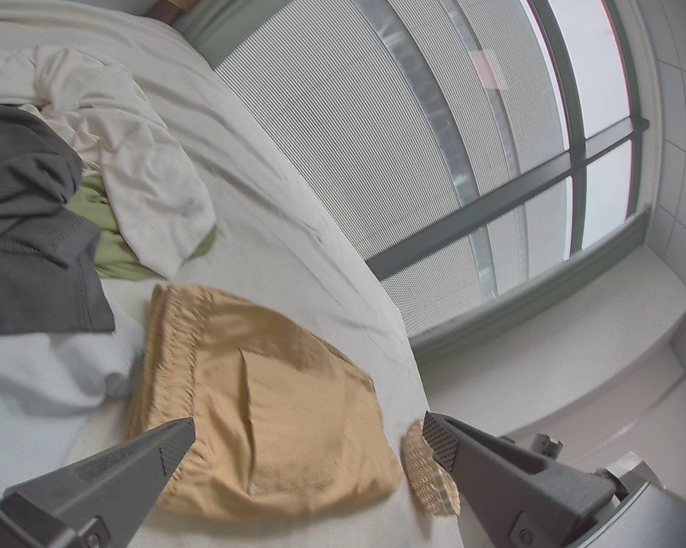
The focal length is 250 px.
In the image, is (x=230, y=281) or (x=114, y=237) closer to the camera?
(x=114, y=237)

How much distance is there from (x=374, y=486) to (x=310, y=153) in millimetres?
1219

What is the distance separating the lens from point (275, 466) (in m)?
0.142

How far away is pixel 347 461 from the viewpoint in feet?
0.765

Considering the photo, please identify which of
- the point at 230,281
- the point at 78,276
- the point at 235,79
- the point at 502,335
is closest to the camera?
the point at 78,276

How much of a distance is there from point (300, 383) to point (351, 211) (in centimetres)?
119.0

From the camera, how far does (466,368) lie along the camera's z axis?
1859mm

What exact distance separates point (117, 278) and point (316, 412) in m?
0.226

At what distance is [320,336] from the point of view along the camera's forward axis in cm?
42.0

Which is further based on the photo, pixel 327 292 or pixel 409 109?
pixel 409 109

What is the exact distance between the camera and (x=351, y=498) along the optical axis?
211mm

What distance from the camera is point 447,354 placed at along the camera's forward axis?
6.253 feet

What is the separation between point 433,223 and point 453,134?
1.726 ft

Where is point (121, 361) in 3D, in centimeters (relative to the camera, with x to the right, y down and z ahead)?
(-13.2, 5.1, 10.5)

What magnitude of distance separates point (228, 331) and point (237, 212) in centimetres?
26.1

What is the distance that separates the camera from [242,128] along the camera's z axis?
615mm

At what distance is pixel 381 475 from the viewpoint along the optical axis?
27.0 centimetres

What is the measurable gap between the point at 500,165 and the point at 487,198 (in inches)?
8.37

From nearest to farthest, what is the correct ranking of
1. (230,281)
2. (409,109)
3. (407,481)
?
(230,281) < (407,481) < (409,109)

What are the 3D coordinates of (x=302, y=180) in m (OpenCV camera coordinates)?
(-0.163, -0.404, 1.020)

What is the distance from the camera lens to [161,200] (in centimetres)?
19.7

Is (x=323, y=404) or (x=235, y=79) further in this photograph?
(x=235, y=79)

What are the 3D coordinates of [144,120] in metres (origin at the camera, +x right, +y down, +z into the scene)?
(-0.192, -0.164, 0.178)
